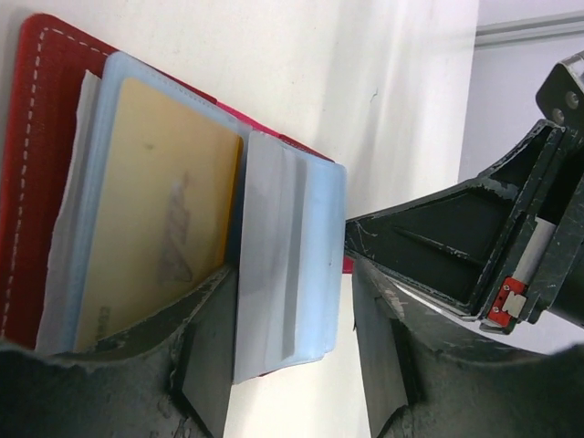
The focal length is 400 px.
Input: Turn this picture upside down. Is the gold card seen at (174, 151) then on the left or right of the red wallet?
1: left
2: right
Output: 1: left
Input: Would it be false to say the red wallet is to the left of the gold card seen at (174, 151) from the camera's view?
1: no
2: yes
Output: 1: no
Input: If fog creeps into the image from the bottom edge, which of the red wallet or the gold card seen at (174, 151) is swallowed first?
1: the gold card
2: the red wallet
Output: 1: the gold card
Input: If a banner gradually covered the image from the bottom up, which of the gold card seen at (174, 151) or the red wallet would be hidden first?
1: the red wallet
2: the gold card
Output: 2: the gold card
